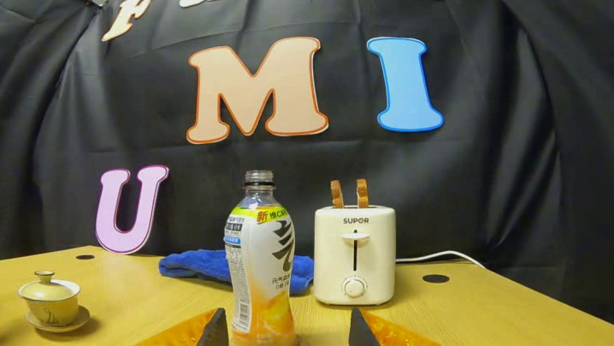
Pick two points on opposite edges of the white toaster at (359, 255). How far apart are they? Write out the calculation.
Actual size ≈ 11.9 cm
Edge pixels: (314, 255), (395, 255)
Apparent size = 395 − 314 = 81 px
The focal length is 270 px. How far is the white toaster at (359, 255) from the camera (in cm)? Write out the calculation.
Depth = focal length × actual size / apparent size = 270 × 11.9 / 81 = 39.7 cm
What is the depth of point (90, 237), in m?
0.763
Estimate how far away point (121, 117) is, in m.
0.737
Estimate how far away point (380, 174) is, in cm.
59.3
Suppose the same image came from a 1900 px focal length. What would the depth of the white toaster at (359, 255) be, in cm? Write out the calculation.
Depth = focal length × actual size / apparent size = 1900 × 11.9 / 81 = 279.1 cm
